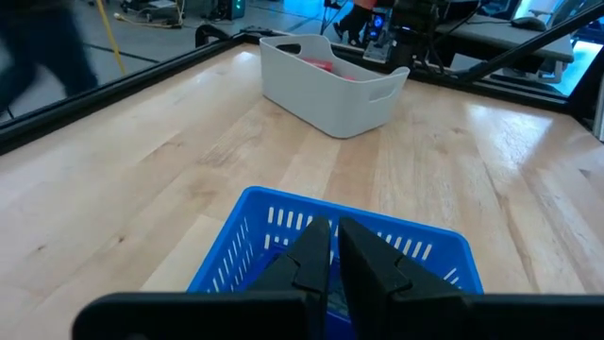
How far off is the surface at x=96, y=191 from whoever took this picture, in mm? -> approximately 273 millimetres
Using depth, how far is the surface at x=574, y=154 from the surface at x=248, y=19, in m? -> approximately 4.923 metres
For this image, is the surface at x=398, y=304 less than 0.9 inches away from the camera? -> nope
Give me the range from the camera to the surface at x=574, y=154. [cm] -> approximately 47.3 centimetres
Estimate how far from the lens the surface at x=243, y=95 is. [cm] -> approximately 47.8 centimetres
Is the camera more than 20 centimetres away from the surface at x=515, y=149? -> yep
